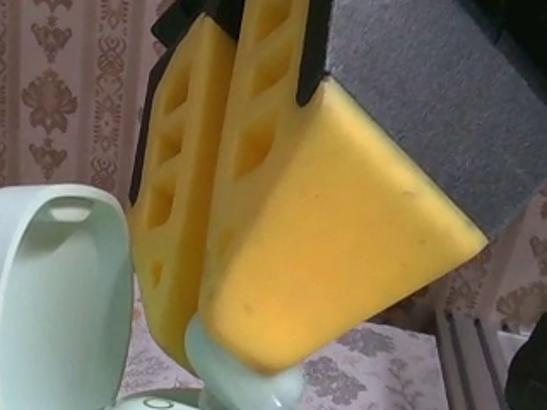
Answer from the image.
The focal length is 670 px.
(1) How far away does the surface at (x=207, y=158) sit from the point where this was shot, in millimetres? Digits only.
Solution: 117
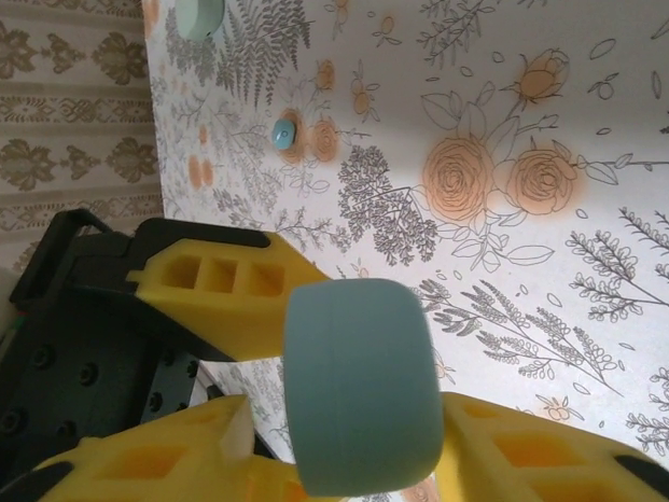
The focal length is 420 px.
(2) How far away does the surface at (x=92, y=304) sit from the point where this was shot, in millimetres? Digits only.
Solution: 123
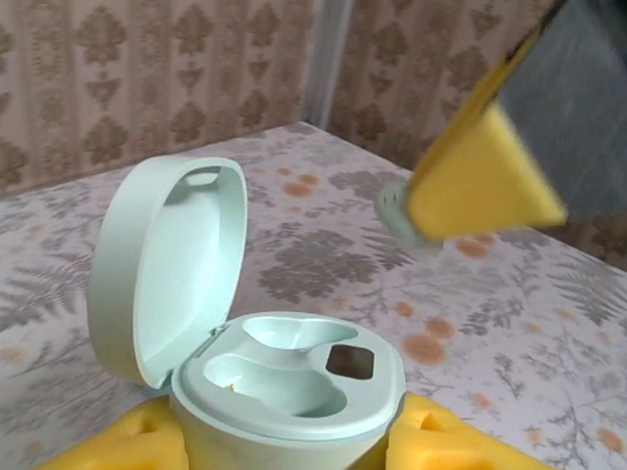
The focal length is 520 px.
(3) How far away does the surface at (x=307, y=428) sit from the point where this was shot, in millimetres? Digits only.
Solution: 71
